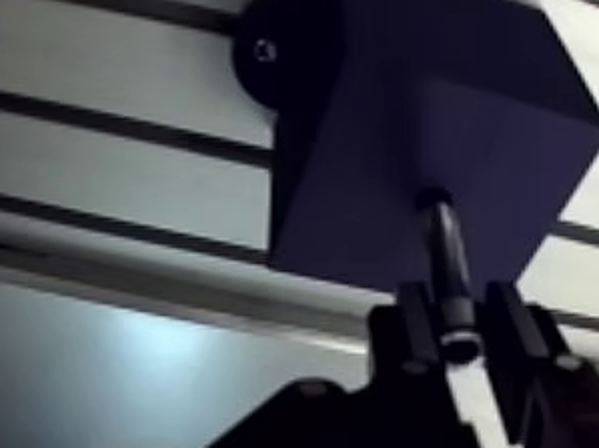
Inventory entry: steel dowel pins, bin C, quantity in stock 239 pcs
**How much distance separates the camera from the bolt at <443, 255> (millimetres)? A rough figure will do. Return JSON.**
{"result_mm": 186}

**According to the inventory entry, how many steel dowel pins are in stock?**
There are 239 pcs in stock.

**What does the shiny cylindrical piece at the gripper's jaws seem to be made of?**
It seems to be made of metal.

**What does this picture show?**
A gripper's black jaws are at a dark metallic cylindrical piece, next to a dark blue-purple block in front of a pale slatted surface.

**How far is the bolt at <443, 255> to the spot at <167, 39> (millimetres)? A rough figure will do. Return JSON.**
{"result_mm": 125}

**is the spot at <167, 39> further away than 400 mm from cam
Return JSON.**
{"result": false}

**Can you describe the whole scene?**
A dark blue-purple block with a rounded part on its left side stands out against a pale surface crossed by dark parallel grooves. Black gripper jaws reach in from the bottom right, with a shiny cylindrical piece between them. At the lower left is a smooth bluish-grey area with a soft bright glow.

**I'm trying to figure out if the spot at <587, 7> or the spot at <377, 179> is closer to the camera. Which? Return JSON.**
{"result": "spot at <377, 179>"}

